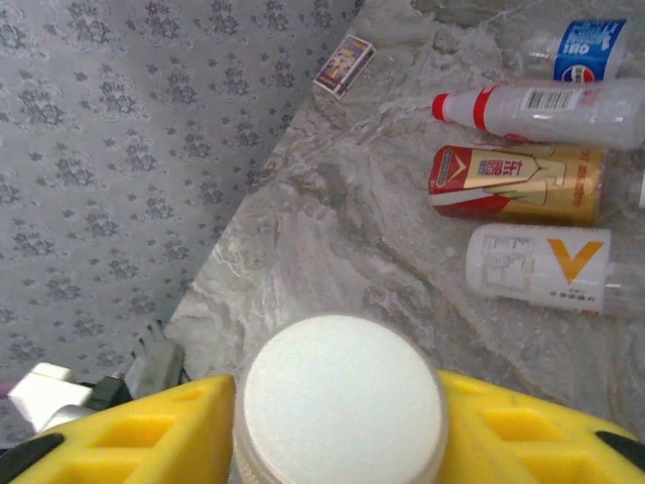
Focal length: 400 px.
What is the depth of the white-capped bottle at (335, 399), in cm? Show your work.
True size ≈ 3.8 cm
Opposite edges: (237, 399), (444, 399)
Size in the image = 444 - 237 = 207 px
Distance = focal length * true size / size in the image = 400 * 3.8 / 207 = 7.3 cm
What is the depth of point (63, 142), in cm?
50.6
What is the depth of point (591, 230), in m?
0.298
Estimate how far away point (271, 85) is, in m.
0.647
